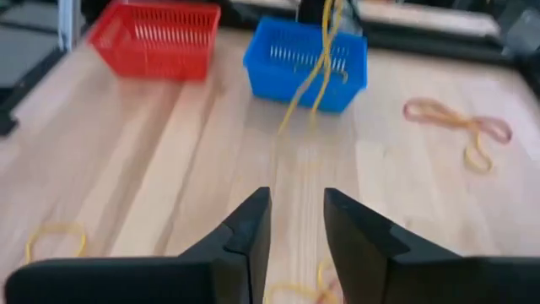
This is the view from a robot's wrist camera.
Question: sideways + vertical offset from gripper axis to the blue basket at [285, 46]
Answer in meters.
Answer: Right 0.010 m, up 0.062 m

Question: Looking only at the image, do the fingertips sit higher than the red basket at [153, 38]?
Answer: Nope

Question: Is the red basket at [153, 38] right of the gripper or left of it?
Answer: Left

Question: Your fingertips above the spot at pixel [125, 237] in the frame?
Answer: Yep

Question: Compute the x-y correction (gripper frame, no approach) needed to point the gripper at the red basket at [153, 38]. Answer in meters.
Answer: Left 0.198 m, up 0.074 m

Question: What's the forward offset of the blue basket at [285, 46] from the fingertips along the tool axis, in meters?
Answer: 0.347 m

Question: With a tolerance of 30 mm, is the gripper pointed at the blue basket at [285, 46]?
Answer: Nope

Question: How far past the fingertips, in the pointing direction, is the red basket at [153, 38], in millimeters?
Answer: 368 mm

